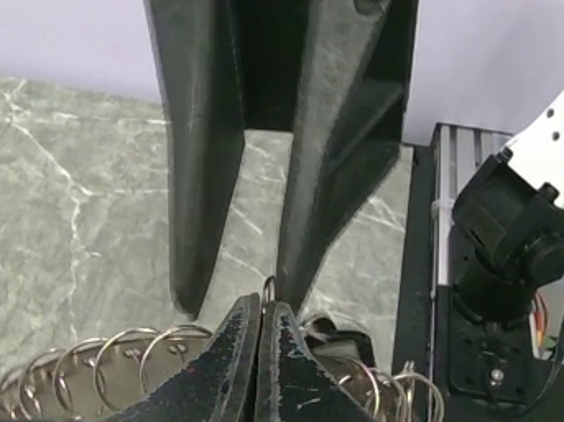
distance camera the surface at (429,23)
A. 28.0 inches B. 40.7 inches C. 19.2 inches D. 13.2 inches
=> A
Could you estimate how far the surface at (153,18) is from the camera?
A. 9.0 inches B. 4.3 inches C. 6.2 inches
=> C
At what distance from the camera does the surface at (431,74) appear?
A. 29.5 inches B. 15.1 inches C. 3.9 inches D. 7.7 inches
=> A
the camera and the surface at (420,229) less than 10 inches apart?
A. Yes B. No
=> B
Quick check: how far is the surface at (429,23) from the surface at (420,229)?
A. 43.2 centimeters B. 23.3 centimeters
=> B
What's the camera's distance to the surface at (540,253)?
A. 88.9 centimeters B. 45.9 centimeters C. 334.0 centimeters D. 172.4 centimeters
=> B
